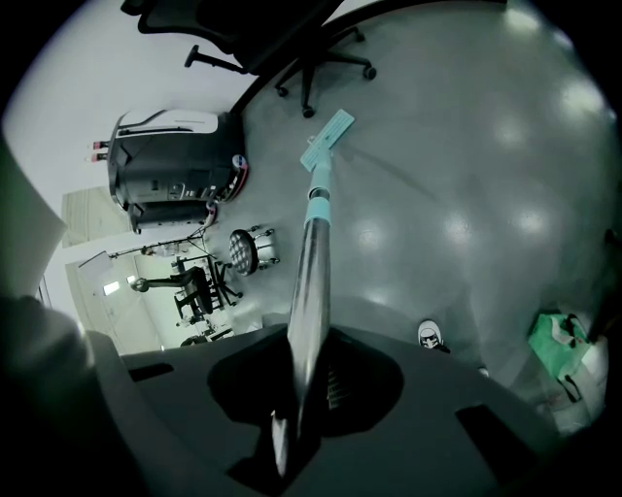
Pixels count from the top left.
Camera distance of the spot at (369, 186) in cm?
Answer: It's 59.8cm away.
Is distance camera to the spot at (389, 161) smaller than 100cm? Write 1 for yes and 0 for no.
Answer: 1
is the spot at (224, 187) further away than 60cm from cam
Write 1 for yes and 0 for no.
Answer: 1
